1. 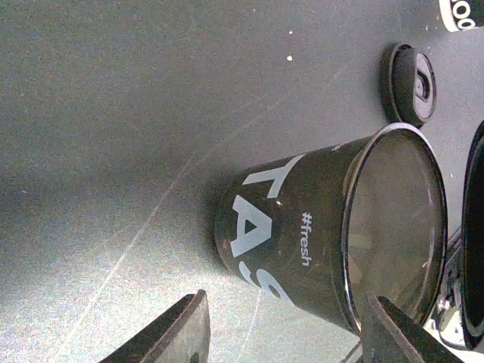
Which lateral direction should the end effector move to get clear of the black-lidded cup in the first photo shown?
left
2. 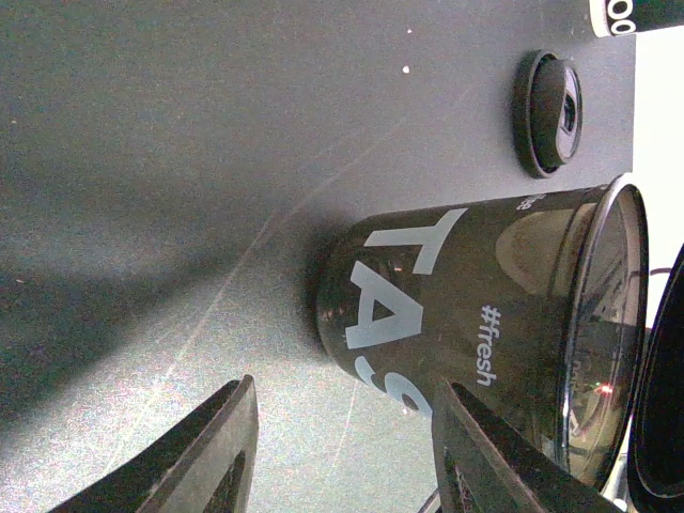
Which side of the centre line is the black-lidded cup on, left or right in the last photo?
right
